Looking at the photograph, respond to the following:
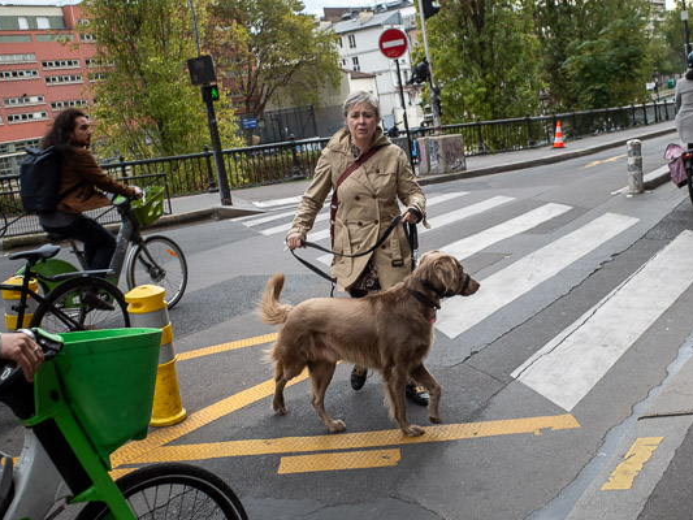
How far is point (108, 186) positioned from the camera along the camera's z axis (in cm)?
679

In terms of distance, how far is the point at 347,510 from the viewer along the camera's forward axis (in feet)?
12.0

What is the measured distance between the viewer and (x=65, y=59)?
6732cm

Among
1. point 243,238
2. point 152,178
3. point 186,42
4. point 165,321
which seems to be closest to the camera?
point 165,321

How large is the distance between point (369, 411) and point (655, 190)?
940 cm

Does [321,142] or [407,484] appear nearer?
[407,484]

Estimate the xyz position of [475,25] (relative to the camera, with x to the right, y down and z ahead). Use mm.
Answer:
(5845, -10653, 32354)

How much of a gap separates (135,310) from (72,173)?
2.31m

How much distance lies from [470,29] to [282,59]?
36211 mm

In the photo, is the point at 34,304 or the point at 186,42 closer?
the point at 34,304

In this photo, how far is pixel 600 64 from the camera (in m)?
38.1

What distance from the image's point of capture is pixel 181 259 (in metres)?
8.15

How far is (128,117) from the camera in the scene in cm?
2943

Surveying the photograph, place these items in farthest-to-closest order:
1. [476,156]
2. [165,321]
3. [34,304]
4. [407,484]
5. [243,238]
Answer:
[476,156] > [243,238] > [34,304] > [165,321] > [407,484]

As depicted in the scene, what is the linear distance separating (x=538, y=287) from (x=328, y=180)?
11.3ft

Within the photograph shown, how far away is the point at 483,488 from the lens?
3.75m

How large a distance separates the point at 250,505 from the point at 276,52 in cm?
6450

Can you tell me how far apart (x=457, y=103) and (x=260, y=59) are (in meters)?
35.7

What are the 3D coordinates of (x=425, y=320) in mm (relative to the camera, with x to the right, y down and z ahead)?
(479, 365, 4307)

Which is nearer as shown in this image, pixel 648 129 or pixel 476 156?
pixel 476 156

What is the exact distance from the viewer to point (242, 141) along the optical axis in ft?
125

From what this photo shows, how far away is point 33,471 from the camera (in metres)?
2.28

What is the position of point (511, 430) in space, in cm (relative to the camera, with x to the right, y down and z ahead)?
(102, 106, 439)
